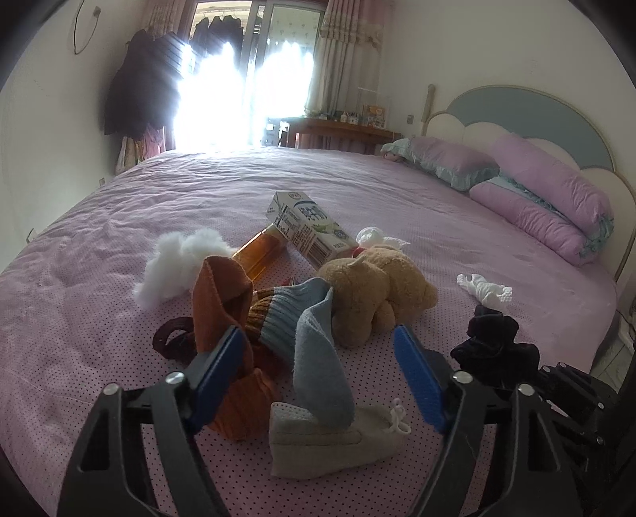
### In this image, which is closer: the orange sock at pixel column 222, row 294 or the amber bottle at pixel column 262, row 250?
orange sock

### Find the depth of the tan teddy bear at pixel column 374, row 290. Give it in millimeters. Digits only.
193

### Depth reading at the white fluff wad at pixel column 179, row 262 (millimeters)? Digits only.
195

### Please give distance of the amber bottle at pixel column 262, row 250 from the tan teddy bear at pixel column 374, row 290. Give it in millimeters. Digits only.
130

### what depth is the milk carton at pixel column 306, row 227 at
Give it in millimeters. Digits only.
265

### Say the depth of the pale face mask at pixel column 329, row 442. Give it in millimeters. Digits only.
102

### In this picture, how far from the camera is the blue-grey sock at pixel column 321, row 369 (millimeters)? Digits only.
100

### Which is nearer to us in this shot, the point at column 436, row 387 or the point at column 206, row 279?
point at column 436, row 387

